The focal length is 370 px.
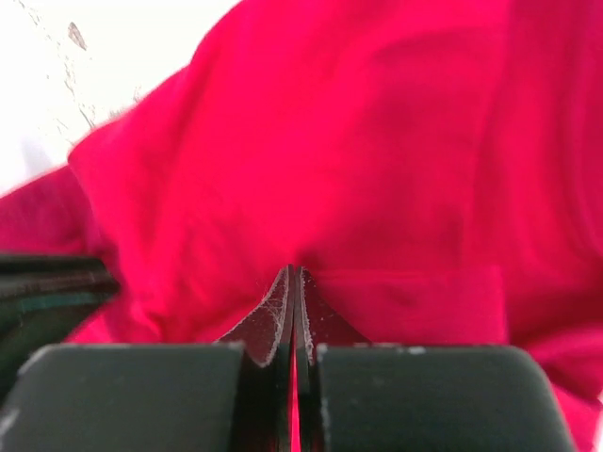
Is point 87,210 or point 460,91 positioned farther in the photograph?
point 87,210

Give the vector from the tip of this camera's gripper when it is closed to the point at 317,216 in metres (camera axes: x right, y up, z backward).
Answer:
(0.009, 0.025, -0.001)

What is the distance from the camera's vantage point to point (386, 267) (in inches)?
5.86

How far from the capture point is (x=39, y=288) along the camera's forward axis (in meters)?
0.151

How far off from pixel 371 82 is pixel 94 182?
0.442ft

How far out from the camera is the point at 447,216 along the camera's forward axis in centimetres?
13.9

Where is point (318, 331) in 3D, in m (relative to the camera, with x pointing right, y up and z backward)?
(0.004, -0.024, -0.084)

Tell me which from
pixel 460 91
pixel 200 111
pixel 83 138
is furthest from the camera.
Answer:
pixel 83 138

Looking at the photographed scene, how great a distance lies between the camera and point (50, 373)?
3.3 centimetres

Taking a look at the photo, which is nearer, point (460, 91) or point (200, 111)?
point (460, 91)

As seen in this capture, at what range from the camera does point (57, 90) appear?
0.184 metres

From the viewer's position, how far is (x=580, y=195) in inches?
4.83

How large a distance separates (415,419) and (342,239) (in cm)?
12.0

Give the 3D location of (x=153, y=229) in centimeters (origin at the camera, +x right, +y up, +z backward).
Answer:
(-7.0, -0.1, -17.4)

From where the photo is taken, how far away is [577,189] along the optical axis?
0.404ft

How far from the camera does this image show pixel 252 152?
15.5cm

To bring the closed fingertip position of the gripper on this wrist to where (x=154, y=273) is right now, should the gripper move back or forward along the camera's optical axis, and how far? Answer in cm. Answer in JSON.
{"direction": "forward", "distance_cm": 2.8}

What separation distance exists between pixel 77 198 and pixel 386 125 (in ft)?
0.533

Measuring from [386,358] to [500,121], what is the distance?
0.125 meters

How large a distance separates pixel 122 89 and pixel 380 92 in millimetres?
121

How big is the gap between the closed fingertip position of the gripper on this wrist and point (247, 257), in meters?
0.027

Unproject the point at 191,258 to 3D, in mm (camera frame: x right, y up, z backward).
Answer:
(-50, -15, -171)

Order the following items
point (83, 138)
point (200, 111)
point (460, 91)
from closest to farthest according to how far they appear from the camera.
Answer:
point (460, 91), point (200, 111), point (83, 138)

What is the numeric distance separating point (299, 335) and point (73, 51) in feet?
0.592

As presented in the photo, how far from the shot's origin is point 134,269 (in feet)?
0.595

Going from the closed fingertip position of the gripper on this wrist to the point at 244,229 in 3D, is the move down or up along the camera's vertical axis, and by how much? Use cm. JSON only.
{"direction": "up", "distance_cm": 2.0}

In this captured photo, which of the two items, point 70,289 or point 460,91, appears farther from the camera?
point 70,289
